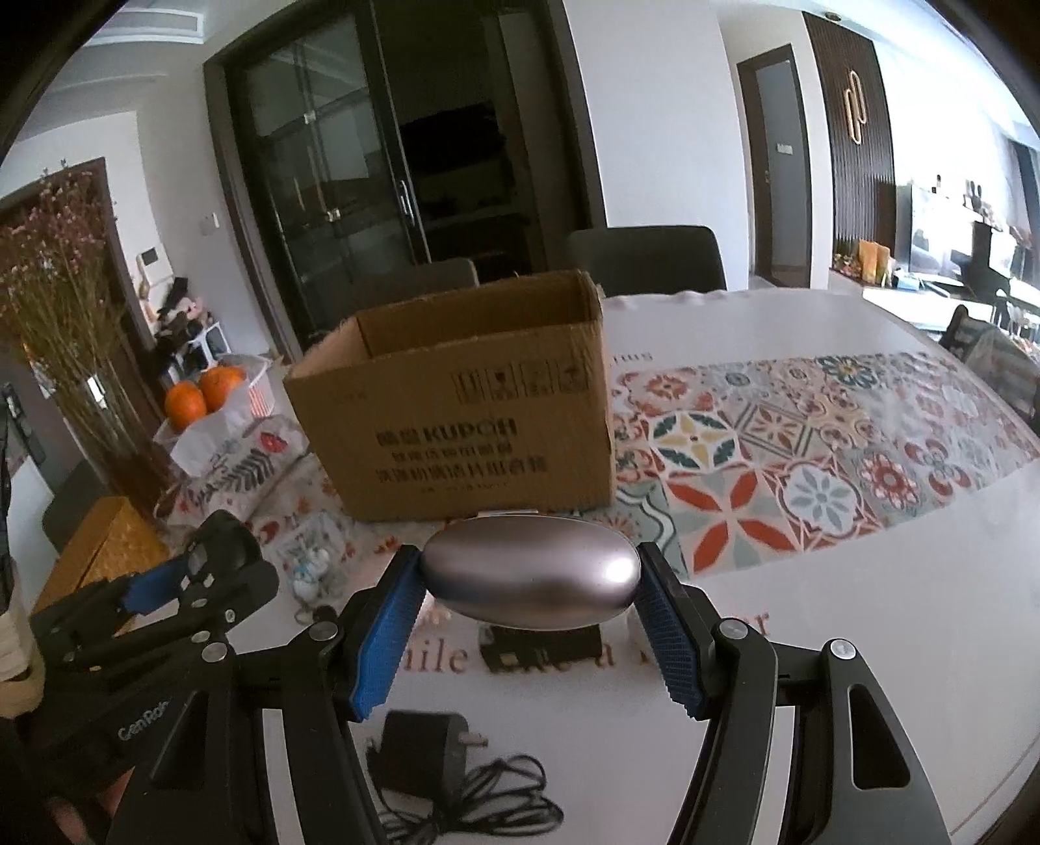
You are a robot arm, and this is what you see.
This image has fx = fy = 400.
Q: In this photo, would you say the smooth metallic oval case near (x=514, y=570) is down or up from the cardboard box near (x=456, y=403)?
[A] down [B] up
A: A
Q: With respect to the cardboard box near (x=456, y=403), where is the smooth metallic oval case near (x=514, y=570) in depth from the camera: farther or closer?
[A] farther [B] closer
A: B
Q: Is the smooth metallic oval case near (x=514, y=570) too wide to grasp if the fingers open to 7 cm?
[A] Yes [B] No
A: B
